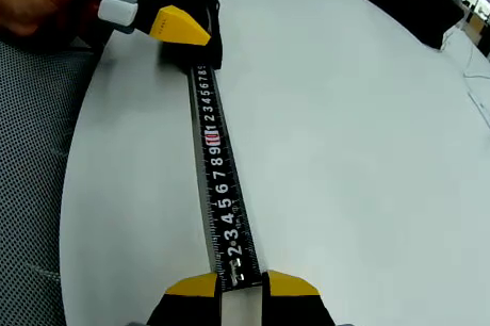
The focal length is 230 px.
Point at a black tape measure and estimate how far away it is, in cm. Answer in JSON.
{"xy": [226, 223], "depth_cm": 12.5}
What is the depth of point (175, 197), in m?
0.14
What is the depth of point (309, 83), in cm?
18.8
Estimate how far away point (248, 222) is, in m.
0.14
